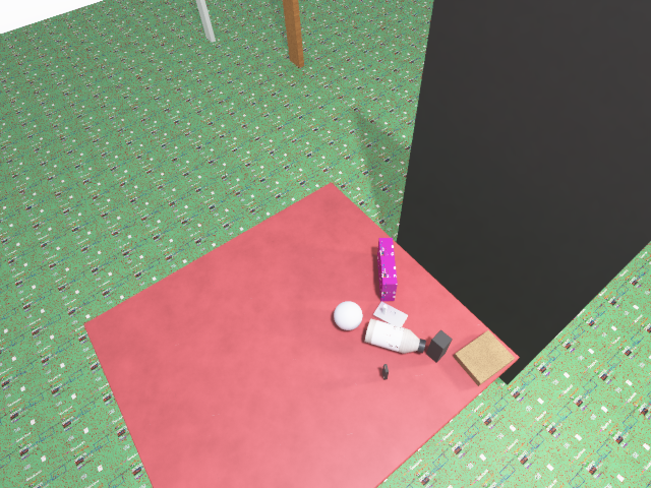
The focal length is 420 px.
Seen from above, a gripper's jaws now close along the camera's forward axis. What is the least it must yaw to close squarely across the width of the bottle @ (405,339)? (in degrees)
19°.

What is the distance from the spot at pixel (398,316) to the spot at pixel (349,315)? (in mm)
129 mm.

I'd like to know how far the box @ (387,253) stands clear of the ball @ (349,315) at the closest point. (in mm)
64 mm.

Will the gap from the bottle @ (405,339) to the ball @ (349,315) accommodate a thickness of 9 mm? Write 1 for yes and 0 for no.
1

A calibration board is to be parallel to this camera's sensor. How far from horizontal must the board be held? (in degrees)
36°.

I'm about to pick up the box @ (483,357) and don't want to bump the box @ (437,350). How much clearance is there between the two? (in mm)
18 mm.

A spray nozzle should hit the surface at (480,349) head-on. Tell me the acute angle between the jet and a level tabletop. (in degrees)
90°.

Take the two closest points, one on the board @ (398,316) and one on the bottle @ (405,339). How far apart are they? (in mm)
9 mm.

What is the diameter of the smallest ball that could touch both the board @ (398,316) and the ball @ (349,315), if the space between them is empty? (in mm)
32 mm.

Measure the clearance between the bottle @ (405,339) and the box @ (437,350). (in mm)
8 mm.

